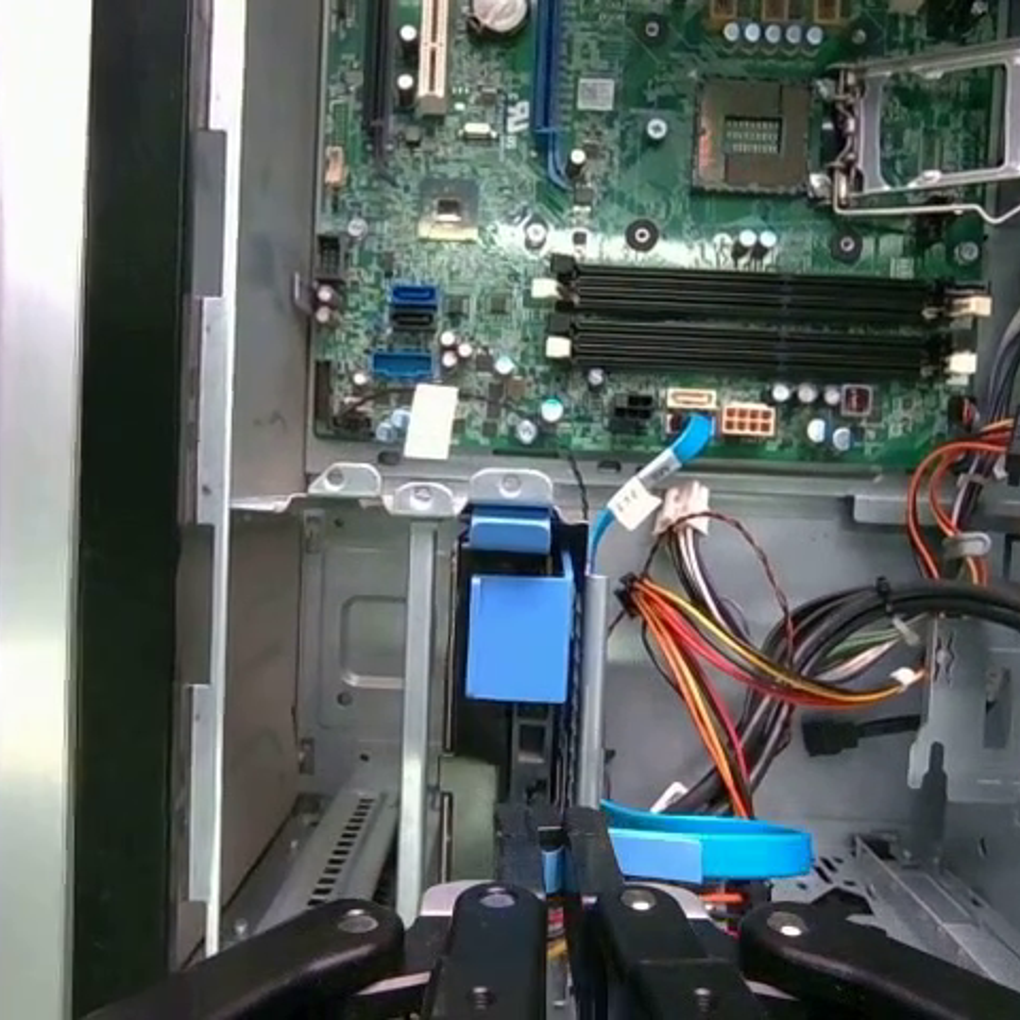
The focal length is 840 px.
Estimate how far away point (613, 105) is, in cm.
30.9
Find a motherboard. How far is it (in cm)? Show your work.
Position in the image: (587, 228)
Opposite edges: (319, 210), (981, 237)
Size in the image = sqrt((981 - 319)**2 + (237 - 210)**2) = 663 px
True size ~ 24.4 cm
Depth = focal length * true size / size in the image = 840 * 24.4 / 663 = 30.9 cm
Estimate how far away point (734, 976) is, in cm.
9.2
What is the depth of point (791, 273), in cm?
30.7
